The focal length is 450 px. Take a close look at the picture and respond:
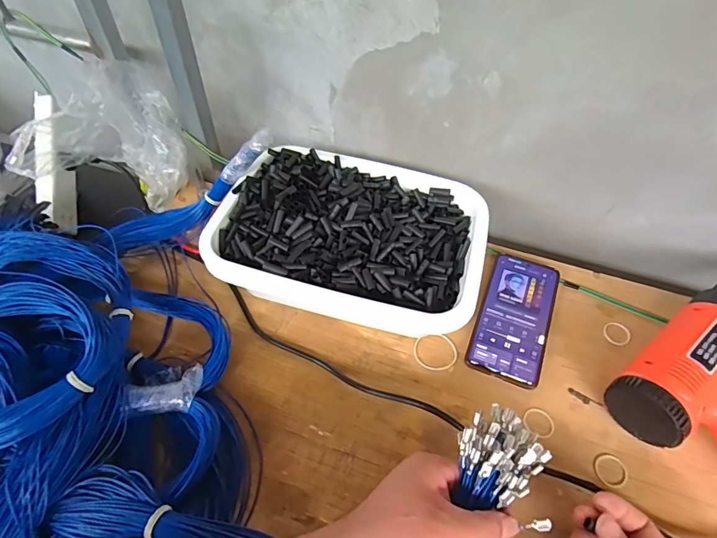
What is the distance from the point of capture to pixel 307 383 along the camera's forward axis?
470mm

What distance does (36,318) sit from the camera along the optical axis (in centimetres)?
46.0

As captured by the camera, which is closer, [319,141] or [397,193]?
[397,193]

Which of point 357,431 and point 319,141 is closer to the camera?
point 357,431

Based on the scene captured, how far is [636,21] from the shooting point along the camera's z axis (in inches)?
16.21

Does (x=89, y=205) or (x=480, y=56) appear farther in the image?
(x=89, y=205)

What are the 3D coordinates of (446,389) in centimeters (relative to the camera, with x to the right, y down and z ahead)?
(9.3, 12.6, 46.9)

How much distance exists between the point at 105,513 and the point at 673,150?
2.121 ft

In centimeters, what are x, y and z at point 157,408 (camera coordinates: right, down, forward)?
(-18.8, 13.1, 41.9)

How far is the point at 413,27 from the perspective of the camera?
0.491 m

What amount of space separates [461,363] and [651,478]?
0.199 m

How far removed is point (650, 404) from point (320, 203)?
0.379 meters

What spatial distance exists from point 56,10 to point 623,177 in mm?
781

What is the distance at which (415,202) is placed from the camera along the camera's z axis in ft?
1.788

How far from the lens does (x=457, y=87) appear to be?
52.7 centimetres

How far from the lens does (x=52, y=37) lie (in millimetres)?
579

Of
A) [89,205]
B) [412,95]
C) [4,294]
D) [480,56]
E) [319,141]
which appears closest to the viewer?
[4,294]

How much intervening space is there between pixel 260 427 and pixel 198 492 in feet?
0.250

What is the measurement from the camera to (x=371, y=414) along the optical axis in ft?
1.489

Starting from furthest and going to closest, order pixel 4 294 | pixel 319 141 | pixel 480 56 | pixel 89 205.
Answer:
pixel 89 205
pixel 319 141
pixel 480 56
pixel 4 294

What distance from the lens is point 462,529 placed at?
32.0cm

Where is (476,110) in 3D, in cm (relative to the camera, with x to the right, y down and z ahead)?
(14.2, -19.1, 54.0)

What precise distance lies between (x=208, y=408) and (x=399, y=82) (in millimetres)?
422
